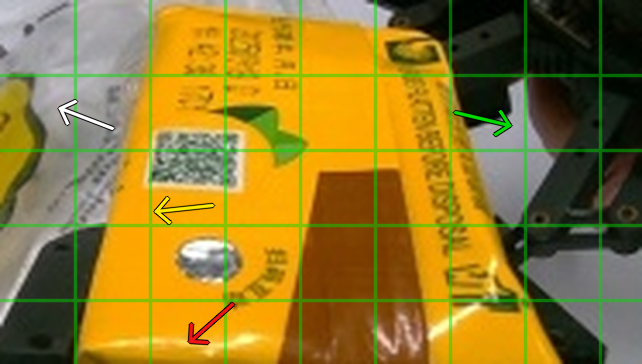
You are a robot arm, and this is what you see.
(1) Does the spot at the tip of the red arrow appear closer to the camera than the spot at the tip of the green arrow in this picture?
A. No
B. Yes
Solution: B. Yes
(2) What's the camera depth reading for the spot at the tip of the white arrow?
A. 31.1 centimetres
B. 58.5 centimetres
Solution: A. 31.1 centimetres
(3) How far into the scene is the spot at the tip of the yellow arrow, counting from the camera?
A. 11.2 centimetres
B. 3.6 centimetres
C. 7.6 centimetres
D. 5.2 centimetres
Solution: C. 7.6 centimetres
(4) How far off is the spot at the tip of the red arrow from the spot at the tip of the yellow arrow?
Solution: 1.7 centimetres
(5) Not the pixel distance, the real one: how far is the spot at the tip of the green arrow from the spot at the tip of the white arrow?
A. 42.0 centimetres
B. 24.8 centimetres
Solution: B. 24.8 centimetres
